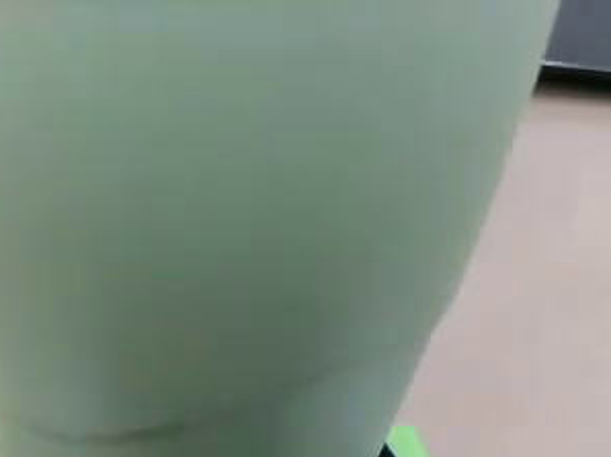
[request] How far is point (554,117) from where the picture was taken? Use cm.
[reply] Around 33.1 cm
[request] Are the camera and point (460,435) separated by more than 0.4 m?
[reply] No
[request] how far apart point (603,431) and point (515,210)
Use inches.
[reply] Around 3.9 in
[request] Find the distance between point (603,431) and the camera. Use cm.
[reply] Around 19.8 cm
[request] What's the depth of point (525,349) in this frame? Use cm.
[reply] Around 22.0 cm
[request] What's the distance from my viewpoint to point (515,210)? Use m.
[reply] Around 0.273 m
